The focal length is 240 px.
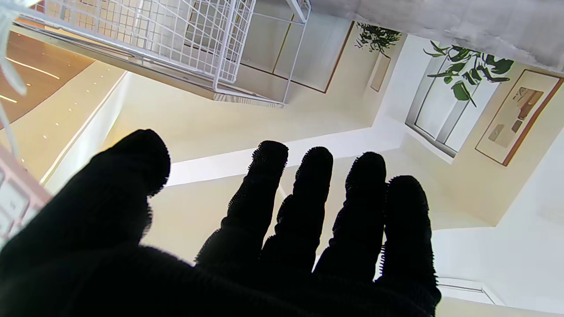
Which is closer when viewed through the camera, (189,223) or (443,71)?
(443,71)

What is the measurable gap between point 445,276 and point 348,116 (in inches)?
15.12

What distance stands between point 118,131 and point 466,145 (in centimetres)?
78.4

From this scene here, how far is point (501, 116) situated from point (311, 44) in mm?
376

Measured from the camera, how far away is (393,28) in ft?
1.31

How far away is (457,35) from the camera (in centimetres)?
35.1

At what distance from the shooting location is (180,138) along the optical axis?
0.55 m

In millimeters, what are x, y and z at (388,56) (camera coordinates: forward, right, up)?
(456, 217, 204)

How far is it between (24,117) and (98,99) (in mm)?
363

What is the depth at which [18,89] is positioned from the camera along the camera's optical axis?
0.75m

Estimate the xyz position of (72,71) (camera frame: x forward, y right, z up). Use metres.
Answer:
(0.676, -0.576, 0.262)

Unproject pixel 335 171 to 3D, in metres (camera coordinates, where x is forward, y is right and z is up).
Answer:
(0.478, 0.120, -0.016)

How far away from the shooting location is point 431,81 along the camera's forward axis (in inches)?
18.16

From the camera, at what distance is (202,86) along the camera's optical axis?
0.24 m

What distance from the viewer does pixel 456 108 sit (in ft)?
1.50

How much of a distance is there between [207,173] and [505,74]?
23.68 inches

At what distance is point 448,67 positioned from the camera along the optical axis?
0.45 metres

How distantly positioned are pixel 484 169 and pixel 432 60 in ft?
0.76

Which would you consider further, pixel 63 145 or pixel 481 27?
pixel 63 145

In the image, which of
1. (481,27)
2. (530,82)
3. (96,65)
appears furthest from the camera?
(96,65)

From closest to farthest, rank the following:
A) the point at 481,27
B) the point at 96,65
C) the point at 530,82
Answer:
the point at 481,27 < the point at 530,82 < the point at 96,65

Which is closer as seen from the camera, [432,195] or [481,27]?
[481,27]

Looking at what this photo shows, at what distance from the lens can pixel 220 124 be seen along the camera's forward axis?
0.52m
